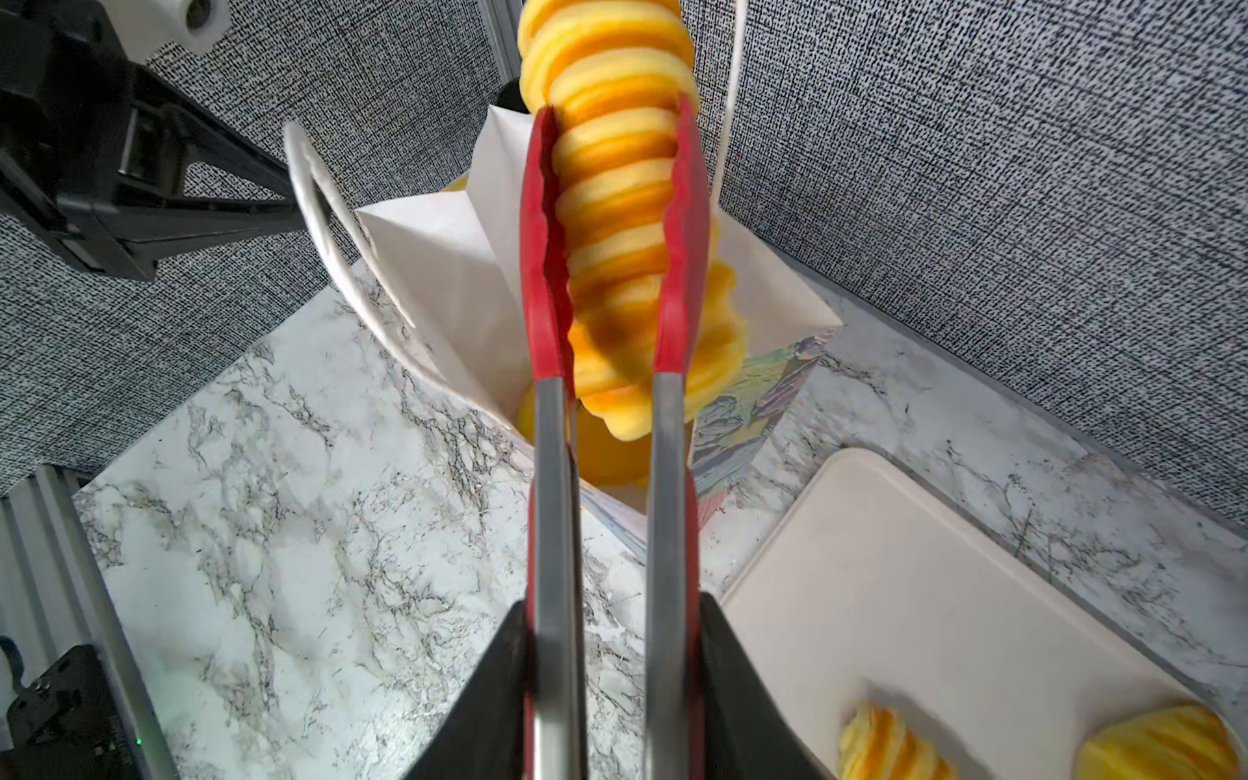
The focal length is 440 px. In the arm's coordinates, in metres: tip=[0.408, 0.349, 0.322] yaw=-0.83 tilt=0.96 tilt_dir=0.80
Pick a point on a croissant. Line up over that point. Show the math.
Croissant: at (608, 52)
Going straight down, the gripper lands at: (611, 628)
Error right in the image ≈ 0.002 m
Error up in the image ≈ 0.128 m
Image right, in the arm's axes = (cos(yaw), sin(yaw)) = (cos(-0.83), sin(-0.83)) = (0.675, -0.738)
Image up, in the arm's axes = (-sin(yaw), cos(yaw)) = (0.738, 0.675)
Move = error right × image right + error up × image up = 0.002 × (0.675, -0.738) + 0.128 × (0.738, 0.675) = (0.096, 0.085) m
New position = tip + move = (0.408, 0.349) + (0.096, 0.085) = (0.504, 0.434) m
Length of the move = √(0.096² + 0.085²) = 0.128 m
Already lined up (within 0.02 m)? 0.128 ≥ 0.02, so no
